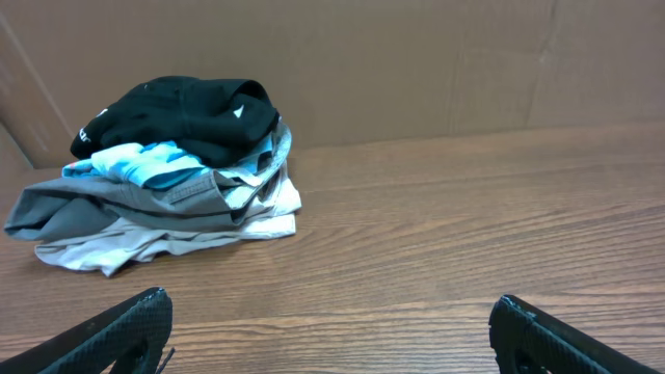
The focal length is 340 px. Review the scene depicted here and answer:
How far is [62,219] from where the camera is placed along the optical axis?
1.143 ft

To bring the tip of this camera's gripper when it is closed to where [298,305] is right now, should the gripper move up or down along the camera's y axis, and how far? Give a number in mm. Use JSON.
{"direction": "down", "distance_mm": 74}

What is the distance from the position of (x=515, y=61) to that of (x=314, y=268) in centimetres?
48.2

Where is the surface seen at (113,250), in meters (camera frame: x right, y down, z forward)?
(-0.237, 0.068, 0.360)

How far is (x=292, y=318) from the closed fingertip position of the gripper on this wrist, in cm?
22.0

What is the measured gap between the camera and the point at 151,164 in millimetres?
322

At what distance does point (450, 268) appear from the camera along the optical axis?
334 mm

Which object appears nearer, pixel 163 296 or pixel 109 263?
pixel 163 296

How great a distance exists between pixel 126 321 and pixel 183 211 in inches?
10.98

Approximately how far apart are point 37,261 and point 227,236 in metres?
0.22

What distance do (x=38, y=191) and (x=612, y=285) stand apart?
0.56 m

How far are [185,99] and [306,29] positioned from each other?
0.21 metres

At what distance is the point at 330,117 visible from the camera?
0.59m

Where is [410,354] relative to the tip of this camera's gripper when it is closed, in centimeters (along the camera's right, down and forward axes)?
(6.1, 9.5, 16.4)

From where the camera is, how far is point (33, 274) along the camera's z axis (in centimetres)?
36.8

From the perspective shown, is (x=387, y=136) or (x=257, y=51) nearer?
(x=257, y=51)

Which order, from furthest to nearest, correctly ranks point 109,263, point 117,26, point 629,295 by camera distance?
point 117,26 → point 109,263 → point 629,295

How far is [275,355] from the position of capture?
267 millimetres

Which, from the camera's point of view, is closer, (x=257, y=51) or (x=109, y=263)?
(x=109, y=263)

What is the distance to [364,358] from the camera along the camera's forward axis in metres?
0.26

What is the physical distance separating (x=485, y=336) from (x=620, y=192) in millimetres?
313

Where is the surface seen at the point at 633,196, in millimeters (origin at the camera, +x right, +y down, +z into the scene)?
(374, 11, 416)

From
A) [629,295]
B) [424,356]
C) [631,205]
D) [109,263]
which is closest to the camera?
[424,356]

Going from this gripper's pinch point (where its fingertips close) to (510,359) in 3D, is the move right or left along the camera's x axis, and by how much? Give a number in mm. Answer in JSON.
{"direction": "right", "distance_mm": 46}

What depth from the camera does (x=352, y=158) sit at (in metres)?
0.57

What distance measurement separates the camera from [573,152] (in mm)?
532

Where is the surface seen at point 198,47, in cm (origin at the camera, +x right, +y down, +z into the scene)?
(-20.6, -21.6, 51.4)
